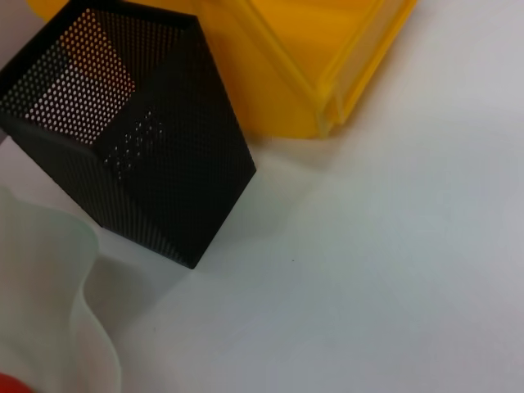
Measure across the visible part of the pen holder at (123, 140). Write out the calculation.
True span ~ 12.7 cm
Edges: (48, 24), (234, 206)
Span in the image = sqrt((234 - 48)**2 + (206 - 24)**2) = 260 px
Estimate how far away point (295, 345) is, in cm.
23.2
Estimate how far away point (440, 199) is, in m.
0.255
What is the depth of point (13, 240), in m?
0.253
